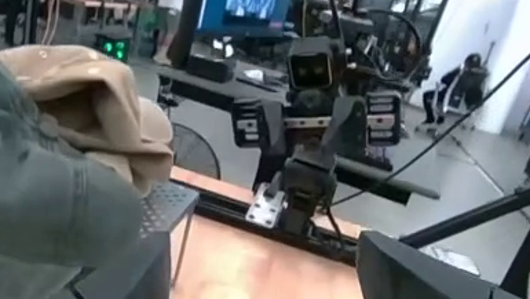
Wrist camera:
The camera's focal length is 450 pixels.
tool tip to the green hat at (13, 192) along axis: 17.0 cm
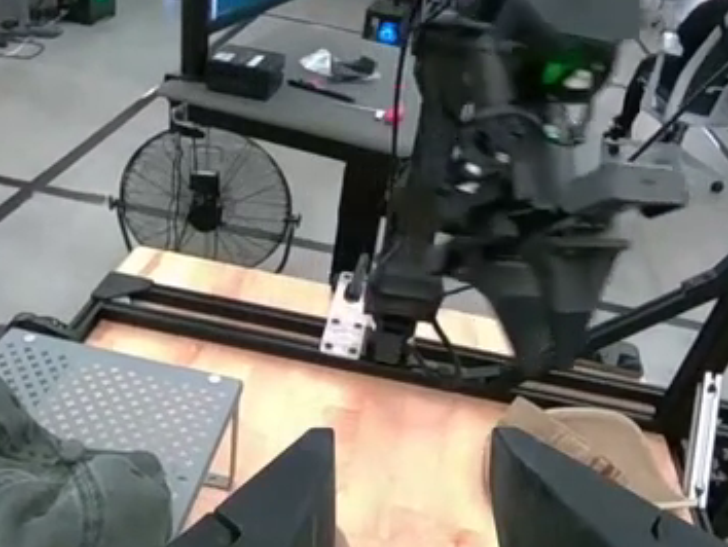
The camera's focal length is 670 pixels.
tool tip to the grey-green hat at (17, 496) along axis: 22.3 cm
